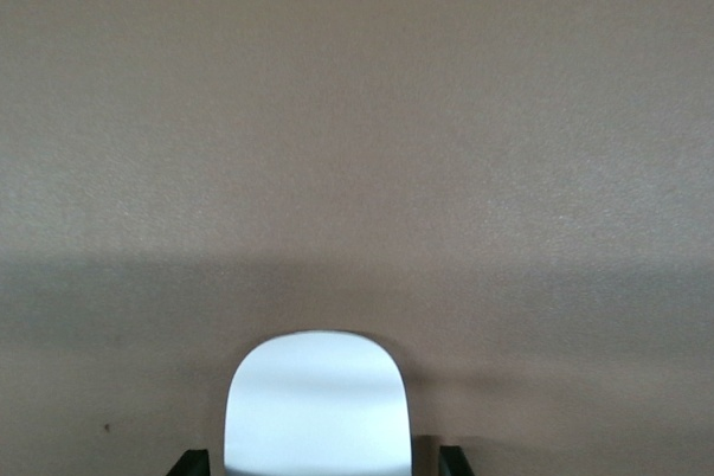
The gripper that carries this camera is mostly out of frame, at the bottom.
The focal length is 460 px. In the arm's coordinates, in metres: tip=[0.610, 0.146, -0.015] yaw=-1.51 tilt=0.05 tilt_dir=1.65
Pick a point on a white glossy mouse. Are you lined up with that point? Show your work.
White glossy mouse: pixel (317, 439)
Spot straight below the gripper: (325, 462)
Error right in the image ≈ 0.000 m
Error up in the image ≈ 0.018 m
Image right, in the arm's axes = (cos(yaw), sin(yaw)) = (cos(-1.51), sin(-1.51)) = (0.061, -0.998)
Image up, in the arm's axes = (-sin(yaw), cos(yaw)) = (0.998, 0.061)
Move = error right * image right + error up * image up = 0.000 * (0.061, -0.998) + 0.018 * (0.998, 0.061) = (0.018, 0.001) m
Goal = tip + move = (0.610, 0.146) + (0.018, 0.001) = (0.628, 0.147) m
Distance to move = sqrt(0.018^2 + 0.001^2) = 0.018 m
Lined up (within 0.02 m)? 0.018 < 0.02, so yes
